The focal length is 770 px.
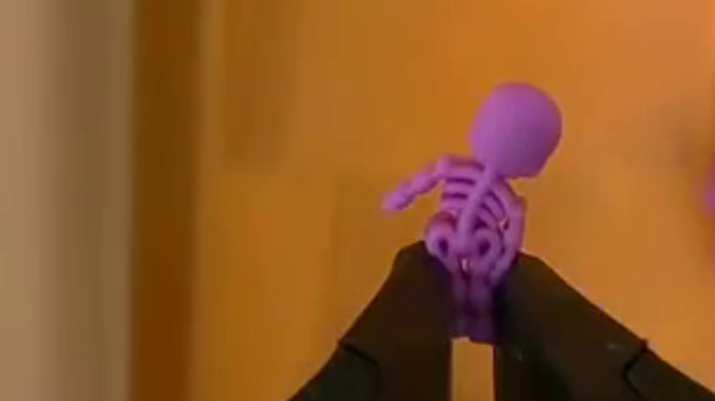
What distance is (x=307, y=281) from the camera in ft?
0.500

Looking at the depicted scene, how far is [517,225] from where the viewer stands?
99 millimetres

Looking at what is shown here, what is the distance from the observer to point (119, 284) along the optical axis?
145 mm

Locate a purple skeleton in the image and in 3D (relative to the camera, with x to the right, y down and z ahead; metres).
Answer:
[480, 192], at (0.016, -0.001, 0.097)

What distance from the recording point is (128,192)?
0.470ft

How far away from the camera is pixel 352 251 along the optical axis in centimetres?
14.8

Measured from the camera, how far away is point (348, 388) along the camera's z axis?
68 mm

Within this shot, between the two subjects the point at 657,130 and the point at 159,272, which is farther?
the point at 159,272

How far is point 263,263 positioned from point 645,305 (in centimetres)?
7.3

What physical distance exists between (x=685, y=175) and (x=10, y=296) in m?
0.114

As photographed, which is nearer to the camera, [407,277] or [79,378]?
[407,277]

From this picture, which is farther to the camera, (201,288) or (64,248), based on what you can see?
(201,288)

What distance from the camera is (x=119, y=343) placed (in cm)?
14.8

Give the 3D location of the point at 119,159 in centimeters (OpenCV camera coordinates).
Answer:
(-4.3, -0.8, 14.0)

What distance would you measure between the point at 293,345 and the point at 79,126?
0.195 feet

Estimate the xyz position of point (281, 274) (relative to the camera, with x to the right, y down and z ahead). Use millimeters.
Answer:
(-15, 14, 154)

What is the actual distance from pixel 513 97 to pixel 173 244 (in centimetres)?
8.5

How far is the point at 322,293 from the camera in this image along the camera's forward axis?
152 mm
